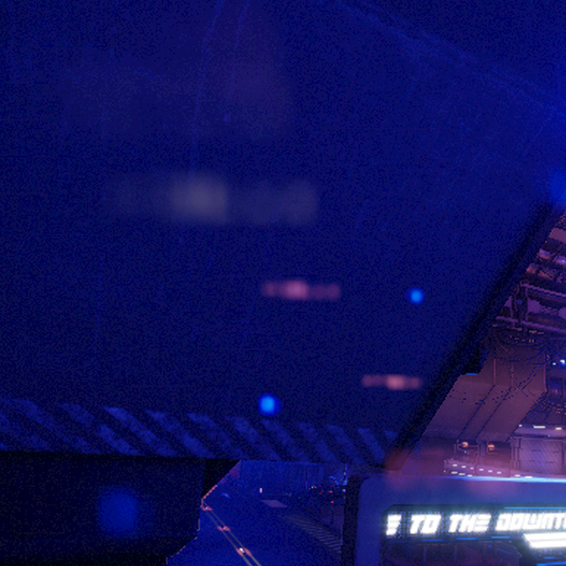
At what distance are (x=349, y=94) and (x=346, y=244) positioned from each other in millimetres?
1274

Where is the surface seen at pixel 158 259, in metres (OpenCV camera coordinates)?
(-1.04, -0.17, 4.33)

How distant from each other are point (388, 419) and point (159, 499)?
2.95 m

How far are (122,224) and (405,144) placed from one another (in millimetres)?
2425

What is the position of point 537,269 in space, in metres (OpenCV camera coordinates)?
(14.75, -0.76, 25.62)

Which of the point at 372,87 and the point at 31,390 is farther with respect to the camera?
the point at 31,390

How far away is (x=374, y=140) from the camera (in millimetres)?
4028

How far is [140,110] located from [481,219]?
3113 millimetres

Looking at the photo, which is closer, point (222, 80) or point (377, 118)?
point (222, 80)

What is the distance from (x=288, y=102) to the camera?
3813mm

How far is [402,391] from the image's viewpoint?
221 inches

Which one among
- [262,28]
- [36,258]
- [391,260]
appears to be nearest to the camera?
[262,28]

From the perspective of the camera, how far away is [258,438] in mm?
5662

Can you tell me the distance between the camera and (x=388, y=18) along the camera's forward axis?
11.9 feet

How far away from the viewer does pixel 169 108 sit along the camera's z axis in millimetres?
3748

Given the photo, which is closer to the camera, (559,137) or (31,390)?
(559,137)

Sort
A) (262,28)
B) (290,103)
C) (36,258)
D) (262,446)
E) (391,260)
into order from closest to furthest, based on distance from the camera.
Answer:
1. (262,28)
2. (290,103)
3. (36,258)
4. (391,260)
5. (262,446)

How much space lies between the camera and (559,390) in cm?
3102

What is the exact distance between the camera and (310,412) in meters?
5.56

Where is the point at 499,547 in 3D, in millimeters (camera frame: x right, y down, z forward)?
(15618, 19168, 30060)

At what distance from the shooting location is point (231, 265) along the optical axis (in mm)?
4442

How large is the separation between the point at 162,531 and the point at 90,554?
82 centimetres

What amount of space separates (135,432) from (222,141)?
3295 millimetres
